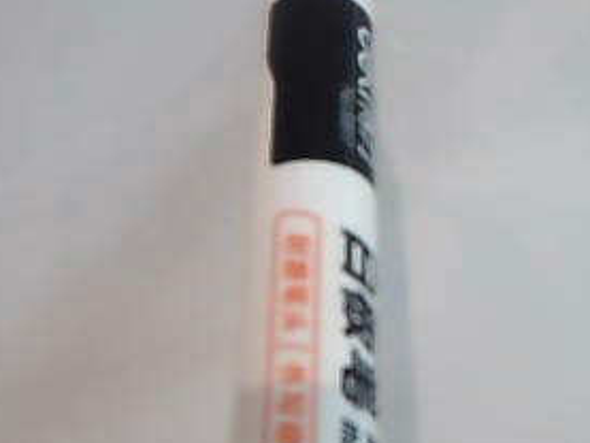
A string stretched from the spot at [111, 416] to the spot at [318, 148] would measure 242 mm.
The estimated distance from the spot at [316, 395] to the spot at [358, 367] is 7 mm.
Comparing how far the spot at [335, 64] and the spot at [111, 416] are from the camera, the nearer is the spot at [335, 64].
